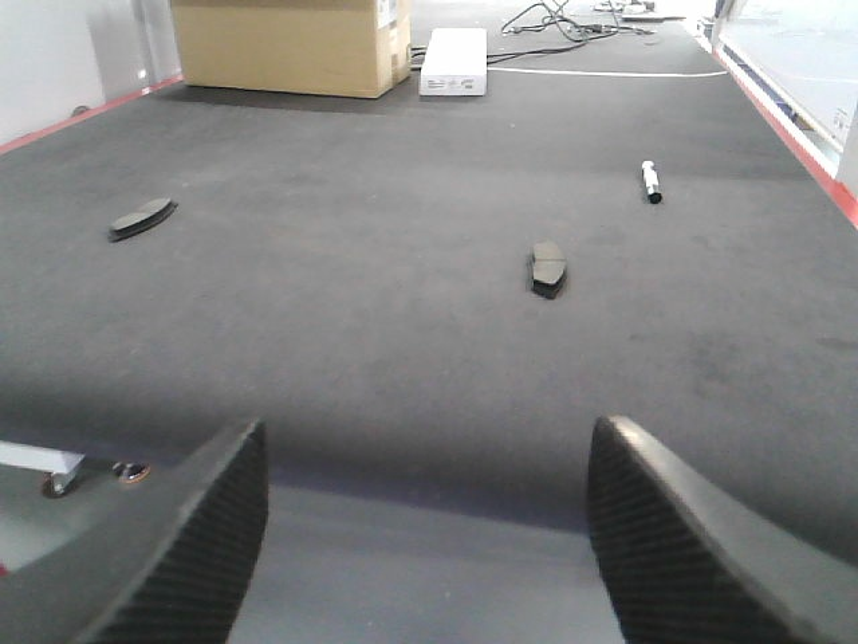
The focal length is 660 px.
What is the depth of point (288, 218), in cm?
85.0
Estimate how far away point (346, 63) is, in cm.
136.0
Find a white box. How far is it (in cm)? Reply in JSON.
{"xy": [453, 61], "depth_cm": 148.6}
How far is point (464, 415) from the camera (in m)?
0.521
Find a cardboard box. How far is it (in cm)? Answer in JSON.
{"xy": [287, 40], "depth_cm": 136.3}
